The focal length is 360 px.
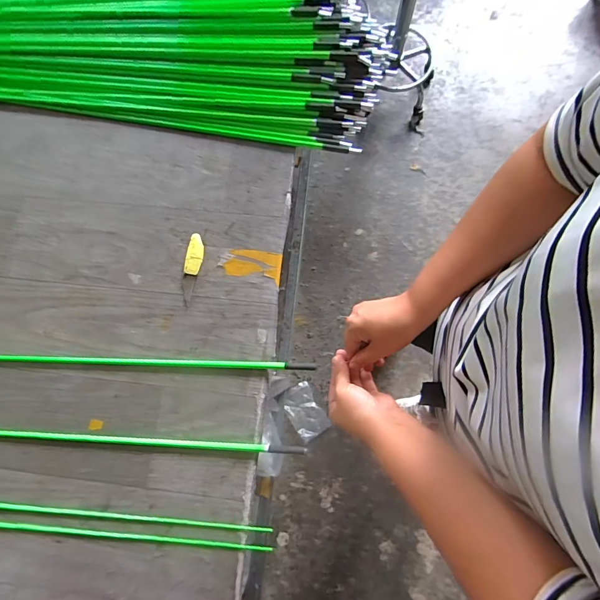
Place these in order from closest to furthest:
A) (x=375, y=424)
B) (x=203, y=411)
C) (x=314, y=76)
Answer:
(x=375, y=424) → (x=203, y=411) → (x=314, y=76)

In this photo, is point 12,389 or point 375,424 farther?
point 12,389

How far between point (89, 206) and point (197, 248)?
0.185 metres

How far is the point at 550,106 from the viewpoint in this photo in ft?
4.133

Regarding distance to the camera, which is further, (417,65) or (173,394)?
(417,65)

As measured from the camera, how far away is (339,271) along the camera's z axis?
1.291 metres

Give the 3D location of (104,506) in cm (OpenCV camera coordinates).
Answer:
(-24.1, 25.5, 44.2)

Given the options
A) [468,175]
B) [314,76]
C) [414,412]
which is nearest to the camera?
[314,76]

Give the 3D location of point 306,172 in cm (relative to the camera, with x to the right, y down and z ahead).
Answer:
(2.1, -41.0, 115.2)

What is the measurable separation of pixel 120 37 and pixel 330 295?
35.88 inches

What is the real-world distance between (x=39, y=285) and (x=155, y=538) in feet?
1.216

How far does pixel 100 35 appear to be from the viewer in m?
0.557

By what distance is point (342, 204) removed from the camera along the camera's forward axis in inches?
52.02

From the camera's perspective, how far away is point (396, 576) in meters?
1.099

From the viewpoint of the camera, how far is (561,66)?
1.260 metres

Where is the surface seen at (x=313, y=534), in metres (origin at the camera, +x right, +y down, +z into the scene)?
(0.042, 0.737, 1.130)

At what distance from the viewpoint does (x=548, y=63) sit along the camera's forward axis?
1.268 meters

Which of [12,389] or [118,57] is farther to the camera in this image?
[118,57]

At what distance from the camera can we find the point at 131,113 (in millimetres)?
554

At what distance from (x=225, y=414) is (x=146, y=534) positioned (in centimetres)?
16.5

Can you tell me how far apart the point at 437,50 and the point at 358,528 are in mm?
1649

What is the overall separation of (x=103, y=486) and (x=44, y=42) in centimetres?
66.6

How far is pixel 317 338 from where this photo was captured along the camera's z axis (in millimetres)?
1262
